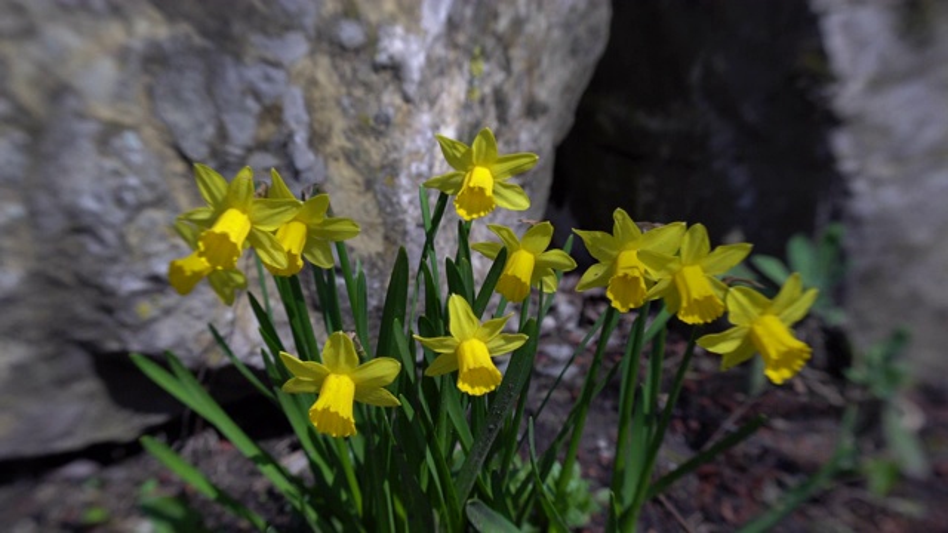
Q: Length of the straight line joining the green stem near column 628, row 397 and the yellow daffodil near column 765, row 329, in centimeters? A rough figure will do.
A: 10 centimeters
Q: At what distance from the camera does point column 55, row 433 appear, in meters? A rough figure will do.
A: 0.71 meters
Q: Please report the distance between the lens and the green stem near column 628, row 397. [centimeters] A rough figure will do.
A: 54 centimeters
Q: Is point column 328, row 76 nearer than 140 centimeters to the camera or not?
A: yes
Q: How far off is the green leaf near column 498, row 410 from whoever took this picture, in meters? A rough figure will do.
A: 0.47 meters
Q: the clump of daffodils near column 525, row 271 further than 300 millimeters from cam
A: yes
